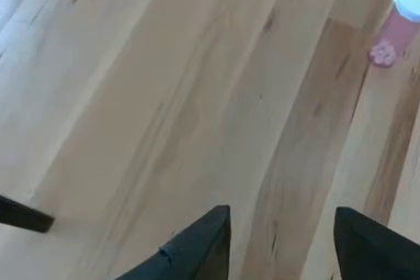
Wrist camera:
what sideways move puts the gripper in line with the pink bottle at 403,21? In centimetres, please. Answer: right 8.2 cm
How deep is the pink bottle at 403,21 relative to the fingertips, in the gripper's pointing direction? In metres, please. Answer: 0.144 m
